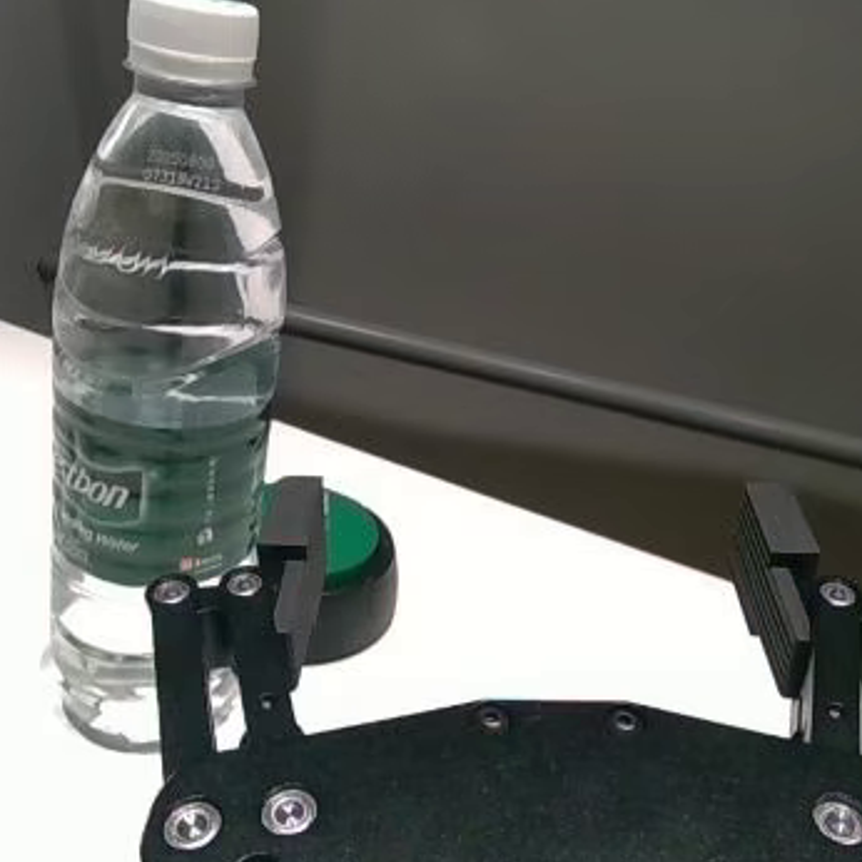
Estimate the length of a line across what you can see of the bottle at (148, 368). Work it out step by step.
True size ≈ 6.0 cm
Edge pixels: (52, 367), (276, 370)
Apparent size = √((276 − 52)² + (370 − 367)²) = 224 px
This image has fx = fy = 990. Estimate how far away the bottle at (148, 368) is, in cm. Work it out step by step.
Distance from the camera = focal length × true size / apparent size = 990 × 6.0 / 224 = 26.5 cm
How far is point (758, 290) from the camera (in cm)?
87.7
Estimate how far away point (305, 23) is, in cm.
87.5
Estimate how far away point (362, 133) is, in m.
0.901
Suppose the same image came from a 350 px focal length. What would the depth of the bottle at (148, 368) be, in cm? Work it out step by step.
Distance from the camera = focal length × true size / apparent size = 350 × 6.0 / 224 = 9.4 cm
